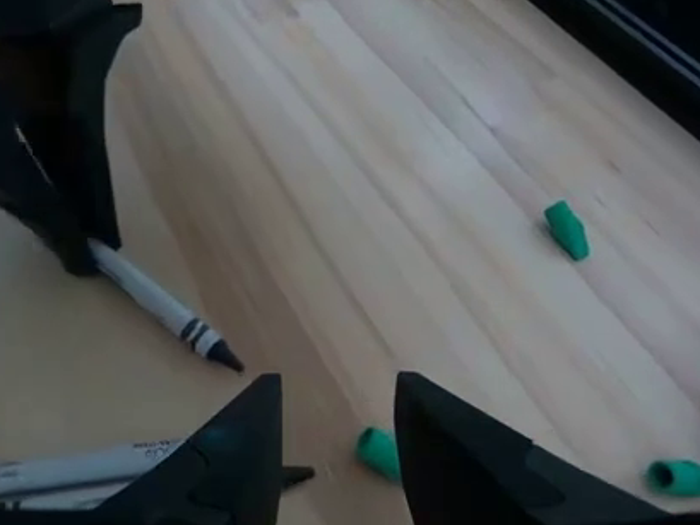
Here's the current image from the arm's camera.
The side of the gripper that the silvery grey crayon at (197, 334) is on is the left.
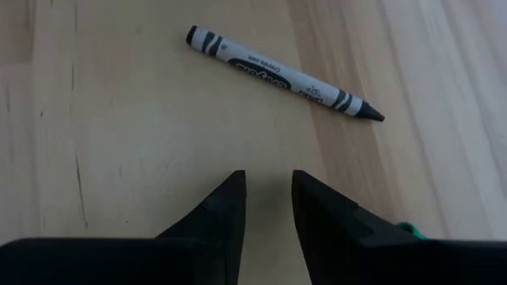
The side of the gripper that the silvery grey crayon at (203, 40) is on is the left.
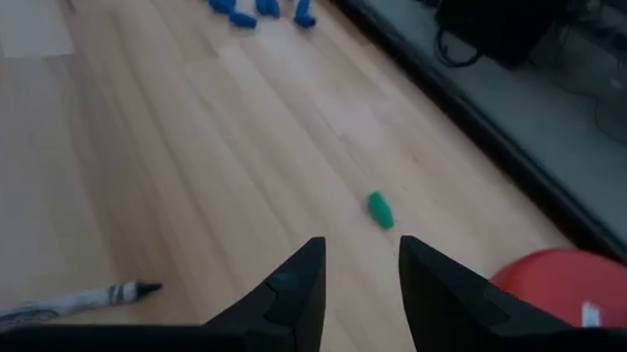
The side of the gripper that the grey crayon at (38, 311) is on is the left.
